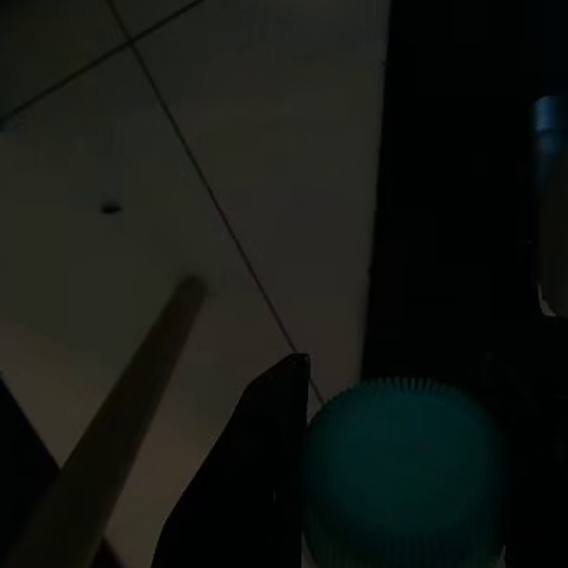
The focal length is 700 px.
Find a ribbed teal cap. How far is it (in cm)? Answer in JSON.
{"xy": [403, 455], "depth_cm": 8.4}
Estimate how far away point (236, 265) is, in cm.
63.6
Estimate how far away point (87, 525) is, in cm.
41.1
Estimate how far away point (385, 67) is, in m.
0.57
